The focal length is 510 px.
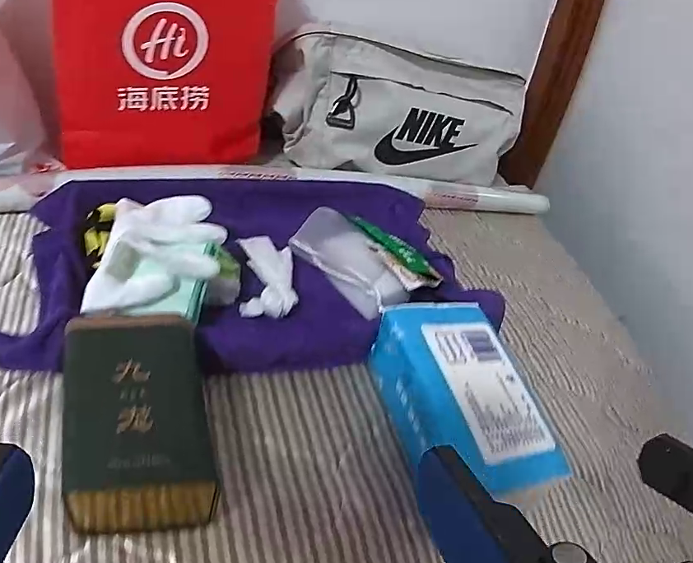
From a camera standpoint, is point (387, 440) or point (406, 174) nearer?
point (387, 440)

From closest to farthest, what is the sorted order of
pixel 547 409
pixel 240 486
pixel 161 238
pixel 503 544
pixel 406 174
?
pixel 503 544, pixel 240 486, pixel 161 238, pixel 547 409, pixel 406 174

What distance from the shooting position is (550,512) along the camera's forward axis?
0.335m

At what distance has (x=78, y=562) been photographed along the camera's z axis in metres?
0.218

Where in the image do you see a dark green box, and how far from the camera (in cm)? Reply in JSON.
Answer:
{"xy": [139, 423], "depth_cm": 23.4}

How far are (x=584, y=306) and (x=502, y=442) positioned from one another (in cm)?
34.1

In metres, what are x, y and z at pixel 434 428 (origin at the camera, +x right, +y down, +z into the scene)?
(0.058, 0.090, 0.305)

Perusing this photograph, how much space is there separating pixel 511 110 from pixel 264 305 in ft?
1.528

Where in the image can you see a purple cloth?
[316, 320]

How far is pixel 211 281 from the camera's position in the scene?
0.367 meters

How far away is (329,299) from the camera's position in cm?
43.4

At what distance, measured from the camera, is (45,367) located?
11.49 inches

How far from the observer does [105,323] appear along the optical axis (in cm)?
27.8

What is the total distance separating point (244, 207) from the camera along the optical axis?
496mm

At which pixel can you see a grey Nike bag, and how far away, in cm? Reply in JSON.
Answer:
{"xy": [398, 110], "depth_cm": 56.6}

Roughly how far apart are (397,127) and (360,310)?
25.5 cm

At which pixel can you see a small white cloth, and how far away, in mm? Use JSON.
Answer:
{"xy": [273, 281], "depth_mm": 410}

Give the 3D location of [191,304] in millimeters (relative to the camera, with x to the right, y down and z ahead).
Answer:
(-106, 15, 336)

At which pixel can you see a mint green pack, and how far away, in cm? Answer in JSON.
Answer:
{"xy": [176, 295], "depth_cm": 33.5}

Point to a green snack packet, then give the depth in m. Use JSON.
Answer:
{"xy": [390, 258], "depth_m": 0.441}

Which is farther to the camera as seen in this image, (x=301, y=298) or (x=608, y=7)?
(x=608, y=7)

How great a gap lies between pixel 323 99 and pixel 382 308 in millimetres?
286

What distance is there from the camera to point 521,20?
699 millimetres
